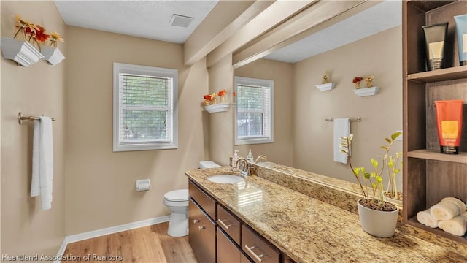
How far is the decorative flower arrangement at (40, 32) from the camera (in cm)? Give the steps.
Endpoints: (14, 20), (64, 41)
Physical size ~ 35.6 cm
Size in pixels = sqrt((64 - 14)**2 + (41 - 20)**2) = 54 px
Focal length ~ 230 px
Depth = focal length * physical size / size in pixels = 230 * 35.6 / 54 = 151.6 cm
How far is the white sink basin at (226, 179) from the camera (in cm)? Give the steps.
Endpoints: (207, 178), (244, 178)
Physical size ~ 38.0 cm
Size in pixels = 244 - 207 = 37 px
Depth = focal length * physical size / size in pixels = 230 * 38.0 / 37 = 236.2 cm
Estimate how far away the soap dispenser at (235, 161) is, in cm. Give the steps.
Endpoints: (236, 150), (234, 170)
Physical size ~ 22.1 cm
Size in pixels = sqrt((236 - 234)**2 + (170 - 150)**2) = 20 px
Depth = focal length * physical size / size in pixels = 230 * 22.1 / 20 = 254.2 cm
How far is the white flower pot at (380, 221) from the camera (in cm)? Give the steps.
Endpoints: (358, 213), (398, 213)
Physical size ~ 18.6 cm
Size in pixels = 398 - 358 = 40 px
Depth = focal length * physical size / size in pixels = 230 * 18.6 / 40 = 107.0 cm
